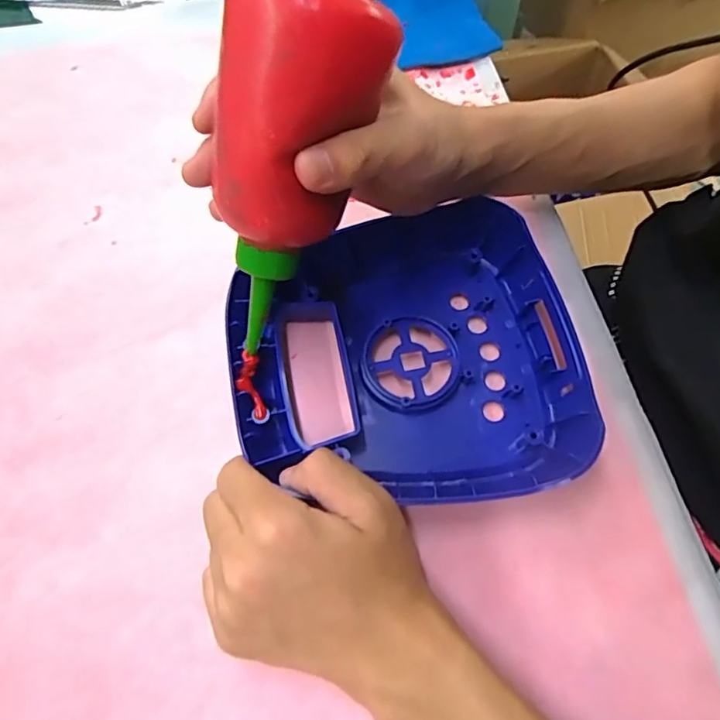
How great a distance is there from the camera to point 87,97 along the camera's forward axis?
405mm

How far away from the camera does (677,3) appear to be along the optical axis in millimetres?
1323

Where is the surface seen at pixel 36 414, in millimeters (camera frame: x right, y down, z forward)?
(-179, 30, 302)

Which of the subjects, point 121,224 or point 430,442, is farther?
point 121,224

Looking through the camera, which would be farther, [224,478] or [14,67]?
[14,67]

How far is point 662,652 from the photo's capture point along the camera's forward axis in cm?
26.1

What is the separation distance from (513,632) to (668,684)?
0.241 feet

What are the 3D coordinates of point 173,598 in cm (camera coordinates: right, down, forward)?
(-9.1, 11.7, 26.8)

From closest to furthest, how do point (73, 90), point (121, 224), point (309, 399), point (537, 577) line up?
1. point (537, 577)
2. point (309, 399)
3. point (121, 224)
4. point (73, 90)

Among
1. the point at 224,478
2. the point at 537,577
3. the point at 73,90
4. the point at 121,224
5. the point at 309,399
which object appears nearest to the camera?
the point at 224,478

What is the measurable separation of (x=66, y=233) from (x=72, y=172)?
55 mm

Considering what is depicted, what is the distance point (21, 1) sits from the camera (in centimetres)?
44.5

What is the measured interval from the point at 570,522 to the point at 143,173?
0.350 meters

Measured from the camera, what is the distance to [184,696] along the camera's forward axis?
0.249m

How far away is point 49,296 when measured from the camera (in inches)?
13.02

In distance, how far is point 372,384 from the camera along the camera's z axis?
305 millimetres

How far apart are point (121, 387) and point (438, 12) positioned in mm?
377

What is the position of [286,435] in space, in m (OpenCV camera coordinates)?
(-0.037, 0.038, 0.275)

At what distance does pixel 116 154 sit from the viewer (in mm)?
383

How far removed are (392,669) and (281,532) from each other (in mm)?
73

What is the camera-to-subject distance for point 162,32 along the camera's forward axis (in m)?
0.431

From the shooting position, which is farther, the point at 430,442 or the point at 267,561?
the point at 430,442

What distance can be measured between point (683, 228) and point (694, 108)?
2.78 inches
